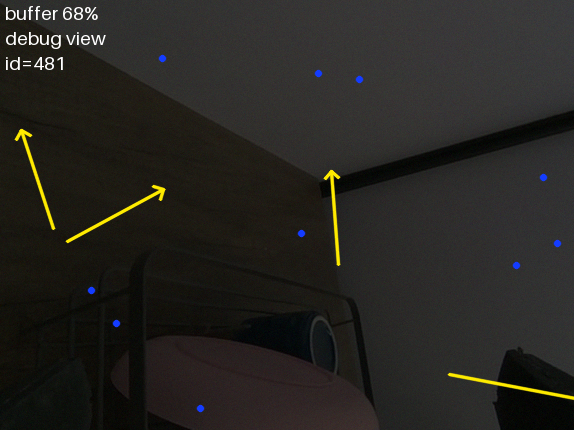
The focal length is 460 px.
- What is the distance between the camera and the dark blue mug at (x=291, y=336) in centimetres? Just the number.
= 47.0
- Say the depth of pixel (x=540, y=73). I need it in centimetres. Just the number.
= 64.2
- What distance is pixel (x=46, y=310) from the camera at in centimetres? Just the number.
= 31.7
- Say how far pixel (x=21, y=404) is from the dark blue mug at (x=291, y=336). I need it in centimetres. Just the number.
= 41.2
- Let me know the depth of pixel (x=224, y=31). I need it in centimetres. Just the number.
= 43.2
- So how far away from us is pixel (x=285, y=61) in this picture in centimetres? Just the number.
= 50.2
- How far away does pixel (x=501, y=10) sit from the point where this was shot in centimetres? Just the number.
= 47.5
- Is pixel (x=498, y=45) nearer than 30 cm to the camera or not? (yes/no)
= No.
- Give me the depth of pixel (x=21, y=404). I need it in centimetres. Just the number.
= 7.2
